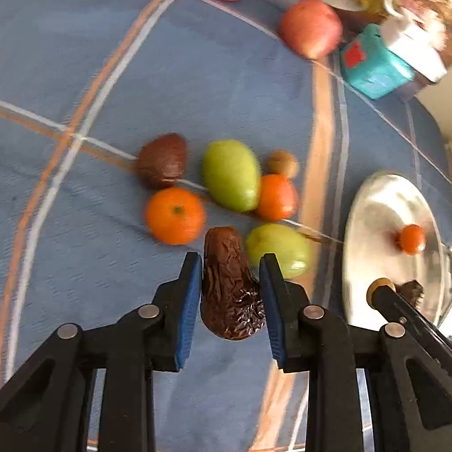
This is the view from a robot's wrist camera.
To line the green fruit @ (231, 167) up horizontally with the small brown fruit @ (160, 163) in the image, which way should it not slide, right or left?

right

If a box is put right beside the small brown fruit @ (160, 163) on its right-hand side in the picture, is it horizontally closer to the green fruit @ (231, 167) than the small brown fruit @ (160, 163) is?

yes

